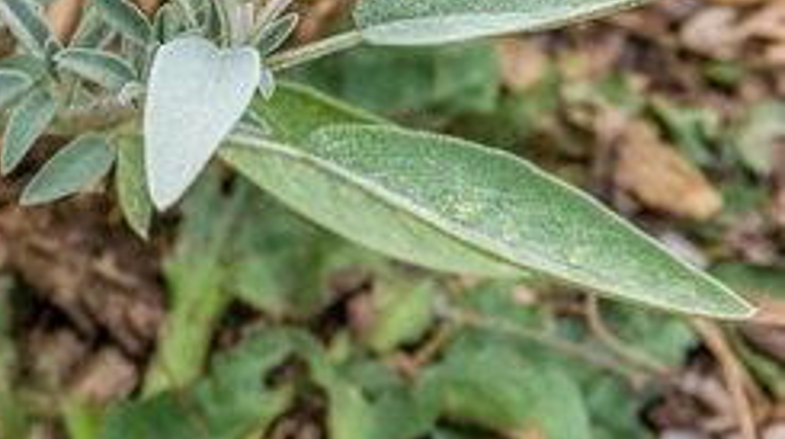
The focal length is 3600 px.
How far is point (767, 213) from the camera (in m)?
0.575
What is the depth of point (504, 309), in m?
0.565
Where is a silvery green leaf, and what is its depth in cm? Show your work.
Location: (475, 213)
Opposite edges: (238, 149), (744, 302)
Span in the image = √((744 - 238)² + (302 - 149)²) = 529 px
Real span ≈ 6.2 cm
Depth = focal length · real span / span in the image = 3600 · 6.2 / 529 = 42.2 cm
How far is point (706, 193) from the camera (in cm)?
57.6
